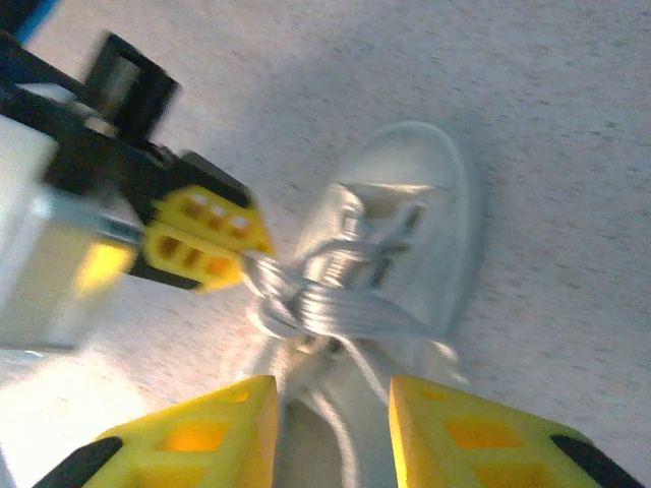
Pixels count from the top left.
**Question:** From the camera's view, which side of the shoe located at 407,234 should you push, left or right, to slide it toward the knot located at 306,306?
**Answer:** right

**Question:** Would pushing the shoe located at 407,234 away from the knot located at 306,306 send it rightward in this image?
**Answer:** yes

